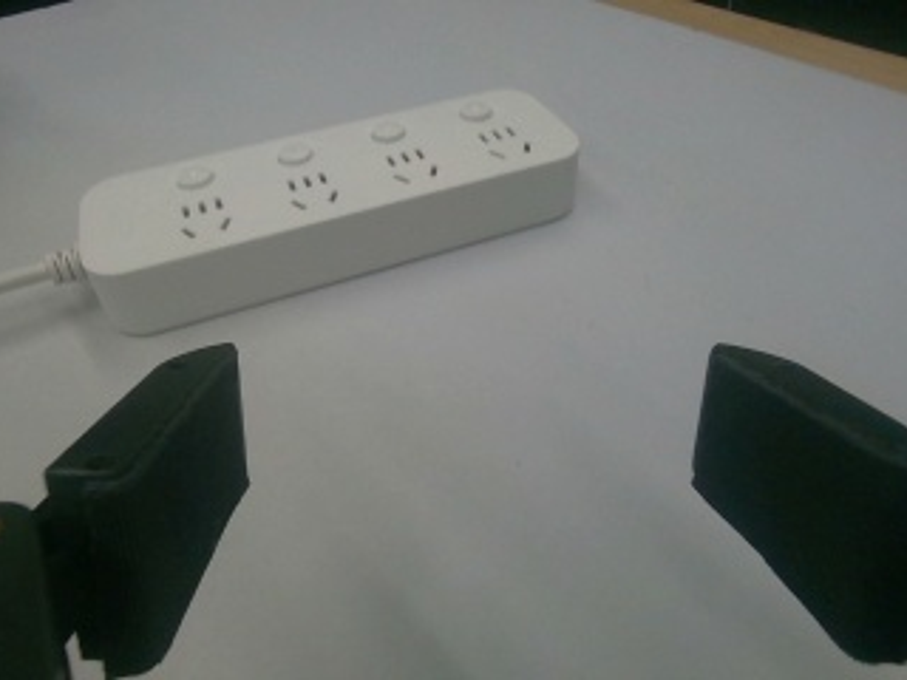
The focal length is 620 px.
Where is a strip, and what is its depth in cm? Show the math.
Pixel: (333, 205)
Edges: (87, 269), (572, 131)
Span in pixels = sqrt((572 - 87)^2 + (269 - 131)^2) = 504 px
True span ≈ 20.1 cm
Depth = focal length * true span / span in pixels = 620 * 20.1 / 504 = 24.7 cm
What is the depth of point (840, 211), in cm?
27.2
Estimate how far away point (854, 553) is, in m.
0.070
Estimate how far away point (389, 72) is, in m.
0.385
